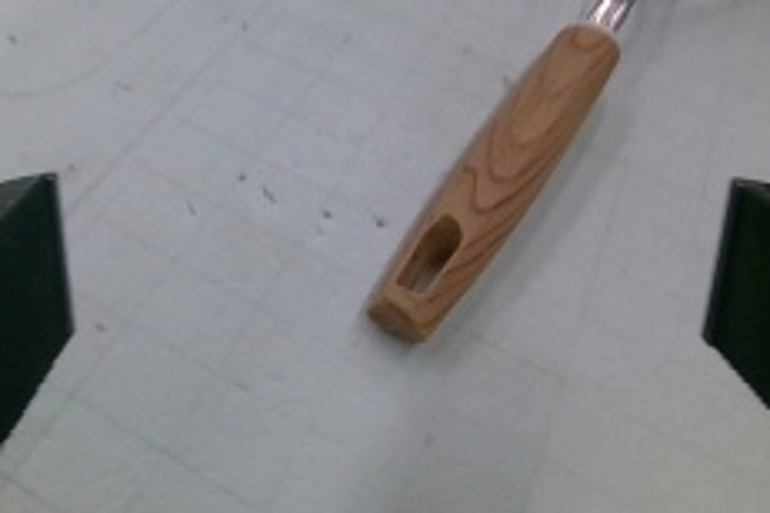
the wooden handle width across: 2.1cm
